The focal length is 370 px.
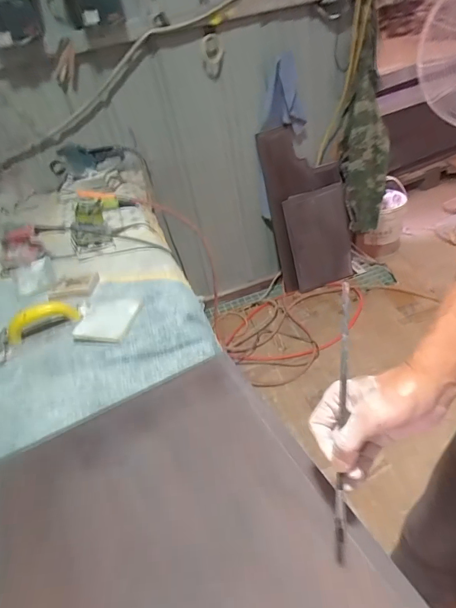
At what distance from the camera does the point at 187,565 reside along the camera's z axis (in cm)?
38.2

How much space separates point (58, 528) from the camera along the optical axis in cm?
41.4

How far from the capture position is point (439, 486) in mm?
505

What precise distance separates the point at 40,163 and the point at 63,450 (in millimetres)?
1291

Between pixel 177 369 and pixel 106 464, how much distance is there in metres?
0.19

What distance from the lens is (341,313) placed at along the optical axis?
1.80 metres

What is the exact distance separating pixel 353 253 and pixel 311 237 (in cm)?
31.6

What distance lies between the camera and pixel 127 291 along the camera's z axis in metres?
0.83

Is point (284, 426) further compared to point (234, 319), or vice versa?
point (234, 319)

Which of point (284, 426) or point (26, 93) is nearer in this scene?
point (284, 426)

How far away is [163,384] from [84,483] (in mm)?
180

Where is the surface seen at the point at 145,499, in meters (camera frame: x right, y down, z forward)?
(-0.096, 0.227, 0.436)

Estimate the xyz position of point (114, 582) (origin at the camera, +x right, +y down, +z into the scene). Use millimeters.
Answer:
(-111, 273, 367)

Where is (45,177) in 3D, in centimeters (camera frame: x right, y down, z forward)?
(-73.0, -50.3, 149.9)

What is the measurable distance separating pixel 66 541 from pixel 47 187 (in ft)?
4.86

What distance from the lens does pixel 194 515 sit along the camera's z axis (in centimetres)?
42.3

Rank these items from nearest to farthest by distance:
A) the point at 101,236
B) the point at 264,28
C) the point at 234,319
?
the point at 101,236, the point at 264,28, the point at 234,319

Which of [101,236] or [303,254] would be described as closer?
[101,236]

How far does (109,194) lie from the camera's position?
1.34 m

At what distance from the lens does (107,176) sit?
4.655ft

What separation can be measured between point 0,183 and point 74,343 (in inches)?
46.26

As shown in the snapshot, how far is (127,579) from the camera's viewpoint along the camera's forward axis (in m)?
0.37

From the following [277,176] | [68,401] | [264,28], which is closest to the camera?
[68,401]
